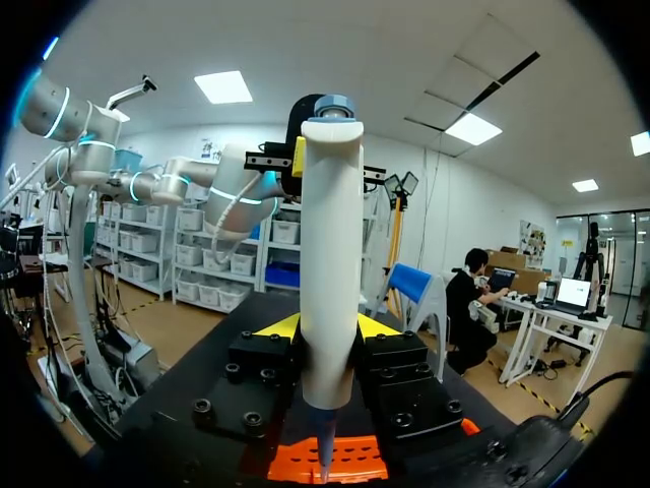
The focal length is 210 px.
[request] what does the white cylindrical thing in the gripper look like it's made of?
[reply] It looks like smooth, hard plastic.
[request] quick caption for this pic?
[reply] A wide-angle view of a robotics lab, with a gripper holding a white tool upright in the foreground.
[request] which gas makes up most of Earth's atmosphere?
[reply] Nitrogen
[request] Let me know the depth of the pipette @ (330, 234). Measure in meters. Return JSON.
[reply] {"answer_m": 0.08}
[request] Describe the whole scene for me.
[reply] A gripper with black jaws and yellow pads holds a white, pen-like tool upright over a dark table with an orange piece on it. Behind it is a lab or workshop with a grey robot arm on the left and white shelves full of bins. On the right, a person in black crouches near a white desk with an open laptop.
